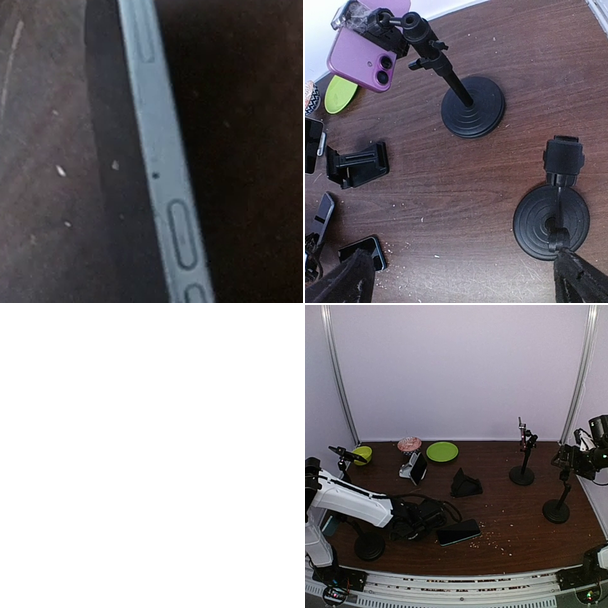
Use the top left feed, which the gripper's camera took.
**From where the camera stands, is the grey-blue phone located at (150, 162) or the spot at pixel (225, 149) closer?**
grey-blue phone located at (150, 162)

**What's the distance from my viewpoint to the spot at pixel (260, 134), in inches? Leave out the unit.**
4.5

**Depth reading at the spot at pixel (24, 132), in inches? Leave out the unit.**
7.5

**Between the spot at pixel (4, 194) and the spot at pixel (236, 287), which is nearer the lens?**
spot at pixel (236, 287)

